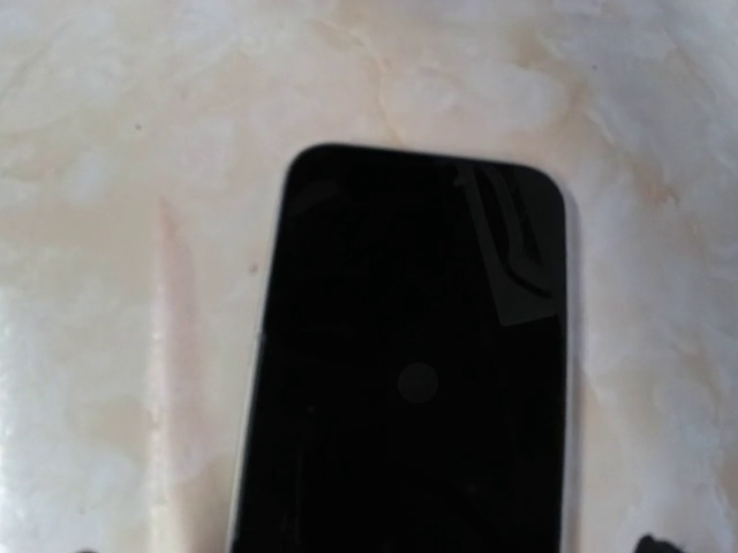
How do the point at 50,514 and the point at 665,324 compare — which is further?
the point at 665,324

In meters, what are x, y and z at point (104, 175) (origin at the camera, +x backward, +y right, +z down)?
(-0.148, -0.069, -0.027)

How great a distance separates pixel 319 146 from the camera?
6.06 inches

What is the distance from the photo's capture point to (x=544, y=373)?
0.136m

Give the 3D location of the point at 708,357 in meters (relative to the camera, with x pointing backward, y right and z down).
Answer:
(-0.141, 0.091, 0.021)

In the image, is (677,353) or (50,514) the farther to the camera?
(677,353)

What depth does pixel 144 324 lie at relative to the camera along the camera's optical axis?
135mm

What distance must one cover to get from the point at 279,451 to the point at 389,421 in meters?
0.025

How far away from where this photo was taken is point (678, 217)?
6.11 inches

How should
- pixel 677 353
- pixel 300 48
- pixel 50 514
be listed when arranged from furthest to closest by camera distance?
pixel 300 48 → pixel 677 353 → pixel 50 514

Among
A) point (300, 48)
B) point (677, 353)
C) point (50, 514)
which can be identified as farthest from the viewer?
point (300, 48)

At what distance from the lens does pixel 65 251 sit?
5.52 inches

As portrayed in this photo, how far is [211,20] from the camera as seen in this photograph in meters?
0.168

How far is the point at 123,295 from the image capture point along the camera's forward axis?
137 mm

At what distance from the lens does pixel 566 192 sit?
0.155 metres

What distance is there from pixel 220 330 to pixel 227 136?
0.176 feet

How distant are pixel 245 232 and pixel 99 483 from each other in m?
0.069

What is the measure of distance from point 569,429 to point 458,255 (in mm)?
50

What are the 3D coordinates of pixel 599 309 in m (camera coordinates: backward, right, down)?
(-0.144, 0.060, 0.008)

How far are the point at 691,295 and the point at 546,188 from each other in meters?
0.050

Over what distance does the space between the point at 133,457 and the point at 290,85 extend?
106 mm

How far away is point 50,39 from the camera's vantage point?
0.535 ft
